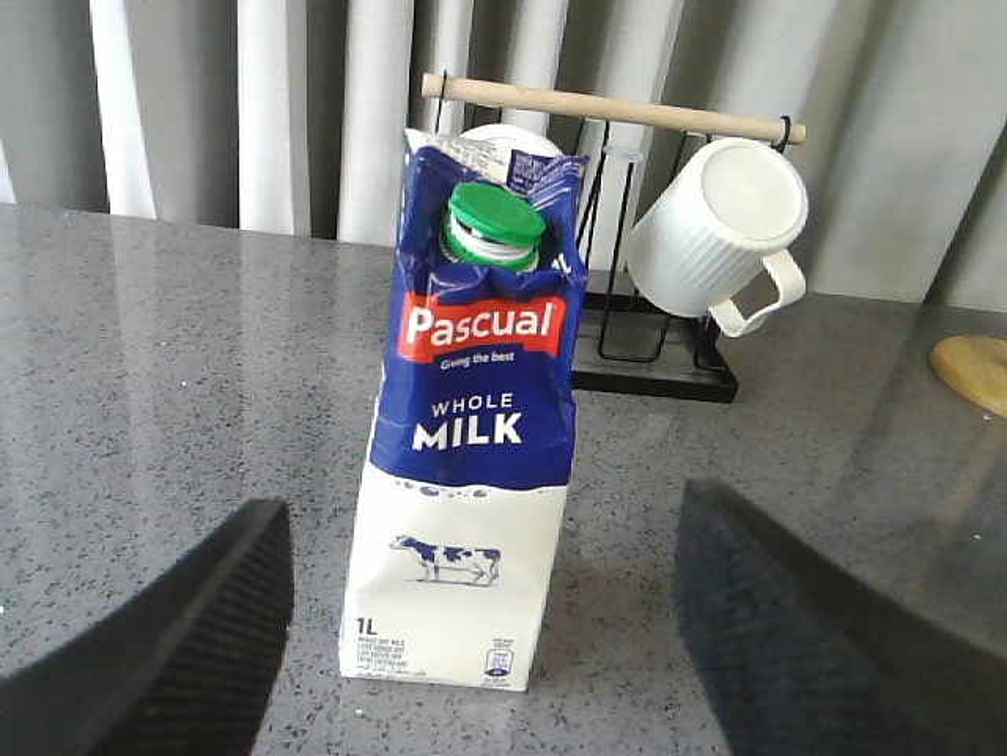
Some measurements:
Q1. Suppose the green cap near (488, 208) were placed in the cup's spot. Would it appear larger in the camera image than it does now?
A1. no

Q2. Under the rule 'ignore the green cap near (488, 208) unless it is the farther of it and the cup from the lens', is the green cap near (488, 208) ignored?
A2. yes

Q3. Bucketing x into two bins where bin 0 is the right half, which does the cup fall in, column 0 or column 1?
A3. column 0

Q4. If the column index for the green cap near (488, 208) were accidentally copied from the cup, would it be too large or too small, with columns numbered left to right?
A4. too large

